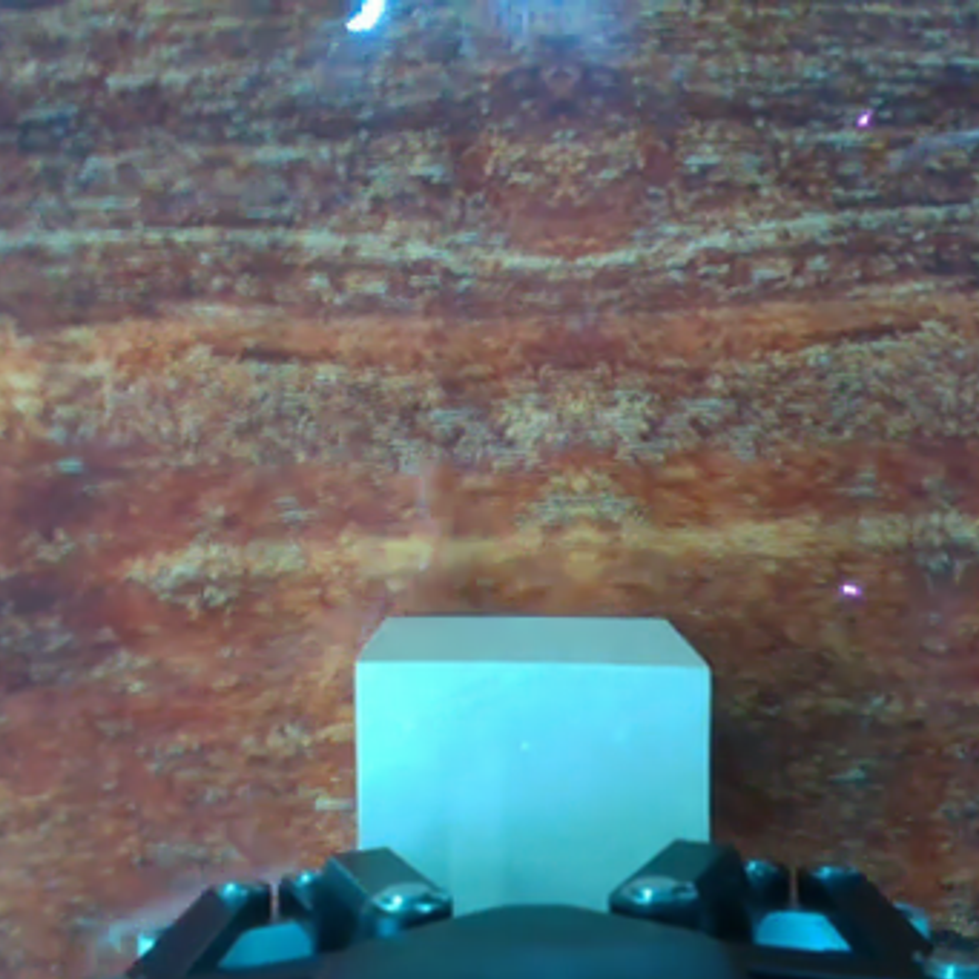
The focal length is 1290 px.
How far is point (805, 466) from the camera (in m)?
0.28
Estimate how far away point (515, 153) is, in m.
0.27
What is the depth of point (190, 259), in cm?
26.9
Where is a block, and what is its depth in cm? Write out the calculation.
Pixel: (529, 716)
Edge pixels: (357, 765), (707, 765)
Size in pixels = 707 - 357 = 350 px
Real size ≈ 4.8 cm
Distance from the camera = focal length * real size / size in pixels = 1290 * 4.8 / 350 = 17.7 cm
